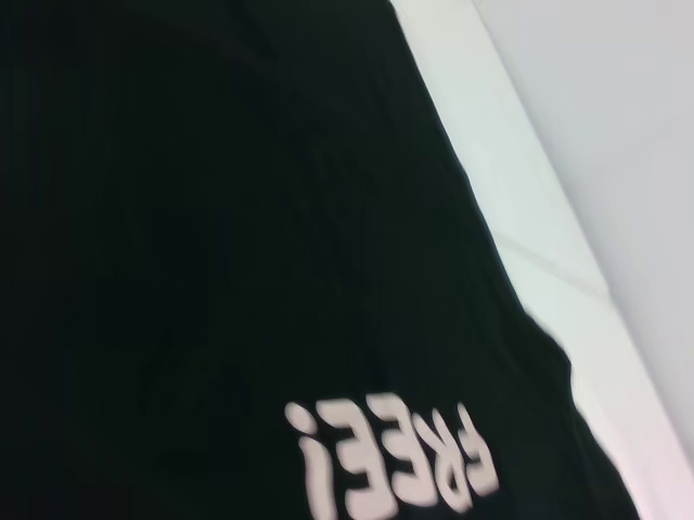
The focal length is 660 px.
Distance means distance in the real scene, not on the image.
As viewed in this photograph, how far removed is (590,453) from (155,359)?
0.40 meters

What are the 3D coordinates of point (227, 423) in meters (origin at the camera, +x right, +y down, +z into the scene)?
(-0.042, 0.059, 0.246)

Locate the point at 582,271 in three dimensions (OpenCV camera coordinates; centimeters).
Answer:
(29.7, 0.9, 81.3)

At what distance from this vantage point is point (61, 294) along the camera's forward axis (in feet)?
0.71

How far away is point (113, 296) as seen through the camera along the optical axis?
233 mm

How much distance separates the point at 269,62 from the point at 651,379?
0.65m

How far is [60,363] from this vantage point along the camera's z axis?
0.20m

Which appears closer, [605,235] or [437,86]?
[437,86]

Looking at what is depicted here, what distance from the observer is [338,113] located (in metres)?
0.47

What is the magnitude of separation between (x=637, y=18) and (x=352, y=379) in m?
0.81

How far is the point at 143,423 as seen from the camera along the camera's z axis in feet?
0.71

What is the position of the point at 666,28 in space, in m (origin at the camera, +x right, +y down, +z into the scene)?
(0.434, -0.313, 0.885)

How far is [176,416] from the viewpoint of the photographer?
0.23 metres

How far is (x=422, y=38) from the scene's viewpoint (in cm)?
74.1

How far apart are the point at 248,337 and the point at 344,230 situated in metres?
0.13

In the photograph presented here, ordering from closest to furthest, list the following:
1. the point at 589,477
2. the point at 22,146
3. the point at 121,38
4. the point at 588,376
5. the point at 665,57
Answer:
the point at 22,146 < the point at 121,38 < the point at 589,477 < the point at 588,376 < the point at 665,57

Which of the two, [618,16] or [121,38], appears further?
[618,16]

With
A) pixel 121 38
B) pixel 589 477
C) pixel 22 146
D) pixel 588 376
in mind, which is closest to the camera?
pixel 22 146

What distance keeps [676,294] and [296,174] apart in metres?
0.65

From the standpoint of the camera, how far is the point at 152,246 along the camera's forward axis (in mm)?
261

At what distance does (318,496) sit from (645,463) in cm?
49.5

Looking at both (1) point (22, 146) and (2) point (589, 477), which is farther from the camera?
(2) point (589, 477)

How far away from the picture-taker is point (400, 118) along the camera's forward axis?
0.56m
